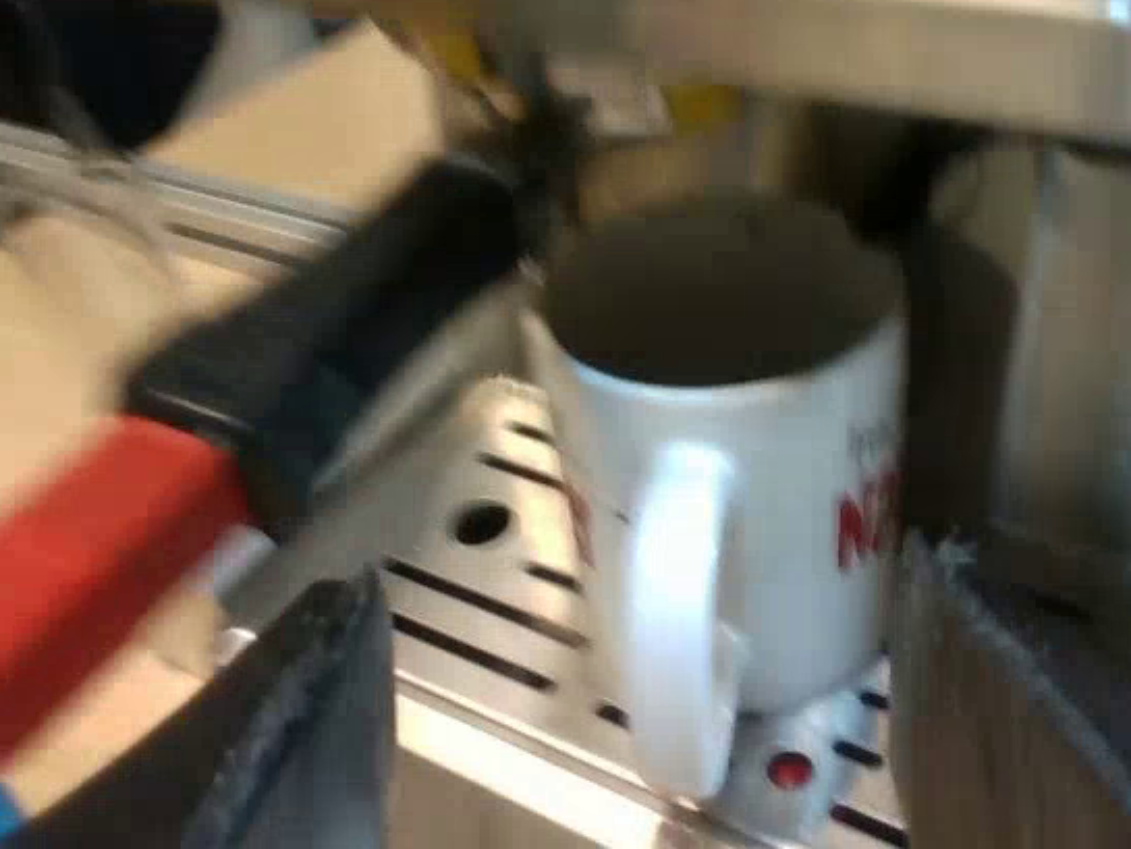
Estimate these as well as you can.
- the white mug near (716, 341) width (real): 7.8 centimetres
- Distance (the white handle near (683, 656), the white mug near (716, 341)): 9.6 centimetres
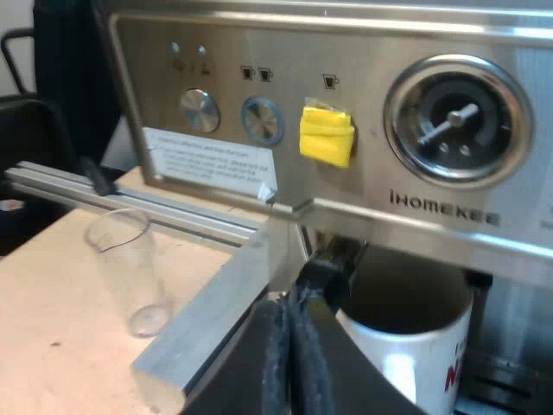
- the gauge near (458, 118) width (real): 4.6 centimetres
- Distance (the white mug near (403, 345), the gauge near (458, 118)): 15.1 centimetres
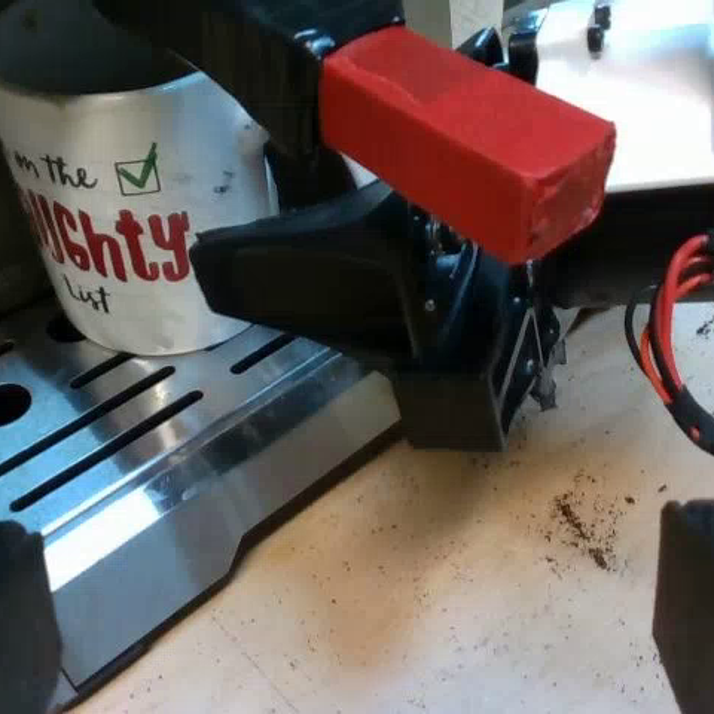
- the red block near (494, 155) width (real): 2.4 centimetres
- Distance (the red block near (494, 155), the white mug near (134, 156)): 13.6 centimetres
